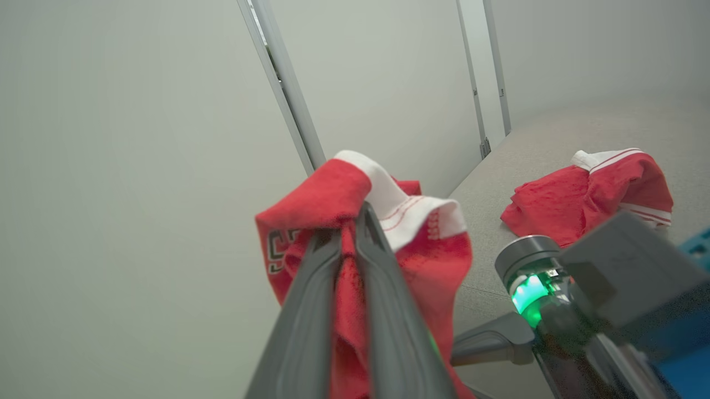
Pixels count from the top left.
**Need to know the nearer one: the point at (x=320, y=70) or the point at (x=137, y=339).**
point at (x=137, y=339)

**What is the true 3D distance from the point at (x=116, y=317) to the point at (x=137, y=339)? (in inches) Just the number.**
2.2

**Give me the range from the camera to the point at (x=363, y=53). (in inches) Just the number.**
33.2

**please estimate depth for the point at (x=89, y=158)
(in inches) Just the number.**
16.1

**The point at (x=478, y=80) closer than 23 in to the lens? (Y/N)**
N

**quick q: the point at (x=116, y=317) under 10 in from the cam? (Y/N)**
N

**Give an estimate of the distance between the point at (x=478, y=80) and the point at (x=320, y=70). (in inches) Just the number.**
40.4

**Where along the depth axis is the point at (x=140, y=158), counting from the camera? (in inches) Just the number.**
18.0

